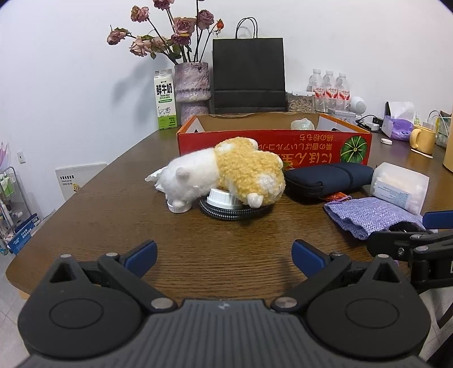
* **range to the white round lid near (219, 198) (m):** 0.23
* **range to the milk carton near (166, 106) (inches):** 29
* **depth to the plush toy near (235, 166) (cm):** 21
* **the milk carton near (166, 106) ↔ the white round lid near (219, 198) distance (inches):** 25
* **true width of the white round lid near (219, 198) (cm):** 2
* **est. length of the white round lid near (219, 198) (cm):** 4
